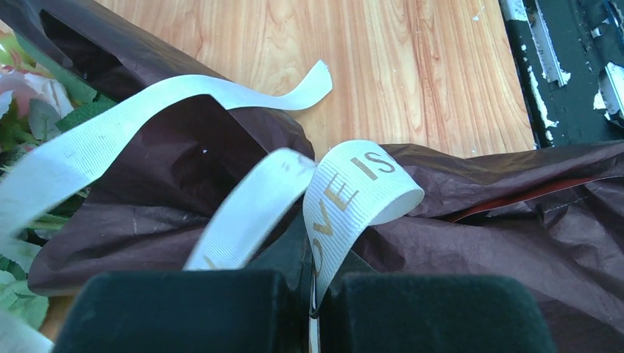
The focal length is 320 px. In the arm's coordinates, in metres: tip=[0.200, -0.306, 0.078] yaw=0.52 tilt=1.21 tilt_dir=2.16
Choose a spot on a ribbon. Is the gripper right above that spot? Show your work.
Ribbon: pixel (346, 190)
Going straight down, the gripper lands at: (316, 219)
Offset right in the picture ≈ 0.022 m
Offset up in the picture ≈ -0.008 m, ignoring height (the point only appears above the landing spot because of the viewpoint)
Picture right, in the arm's axes = (cos(yaw), sin(yaw)) = (cos(0.52), sin(0.52)) = (0.868, 0.497)
Picture up, in the arm's axes = (-sin(yaw), cos(yaw)) = (-0.497, 0.868)
Move = offset right × picture right + offset up × picture up = 0.022 × (0.868, 0.497) + (-0.008) × (-0.497, 0.868) = (0.023, 0.004) m
Goal = tip + move = (0.200, -0.306) + (0.023, 0.004) = (0.223, -0.302) m
Length of the move = √(0.023² + 0.004²) = 0.023 m
Lined up (within 0.02 m)? 0.023 ≥ 0.02, so no
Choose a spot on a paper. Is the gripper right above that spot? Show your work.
Paper: pixel (478, 235)
Going straight down, the gripper lands at: (316, 219)
Offset right in the picture ≈ 0.073 m
Offset up in the picture ≈ -0.008 m
Picture right, in the arm's axes = (cos(yaw), sin(yaw)) = (cos(0.52), sin(0.52)) = (0.868, 0.497)
Picture up, in the arm's axes = (-sin(yaw), cos(yaw)) = (-0.497, 0.868)
Move = offset right × picture right + offset up × picture up = 0.073 × (0.868, 0.497) + (-0.008) × (-0.497, 0.868) = (0.067, 0.029) m
Goal = tip + move = (0.200, -0.306) + (0.067, 0.029) = (0.267, -0.277) m
Length of the move = √(0.067² + 0.029²) = 0.073 m
Lined up (within 0.02 m)? 0.073 ≥ 0.02, so no
